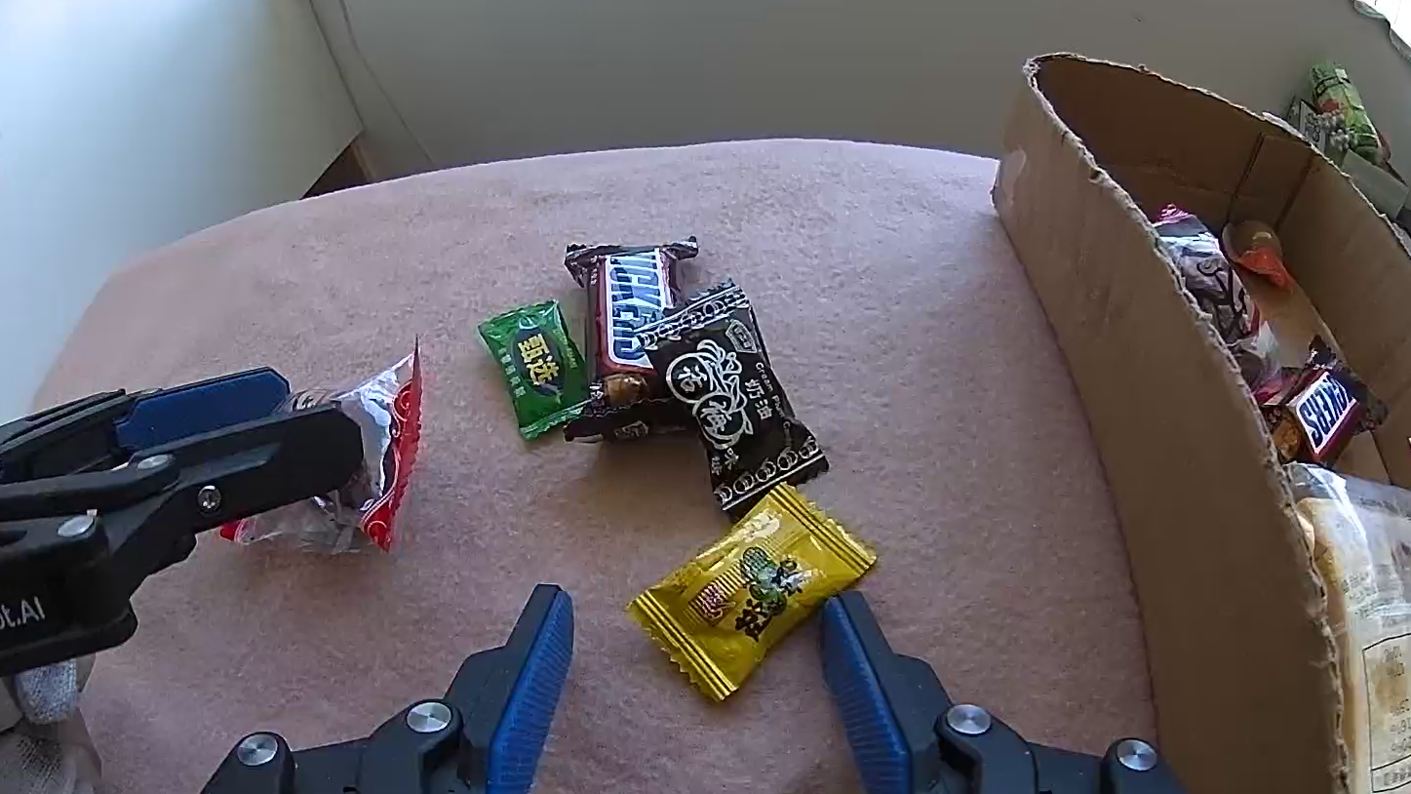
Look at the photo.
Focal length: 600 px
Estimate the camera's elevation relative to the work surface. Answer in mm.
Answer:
126
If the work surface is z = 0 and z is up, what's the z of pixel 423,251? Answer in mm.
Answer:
0
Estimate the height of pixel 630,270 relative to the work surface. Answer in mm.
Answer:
18
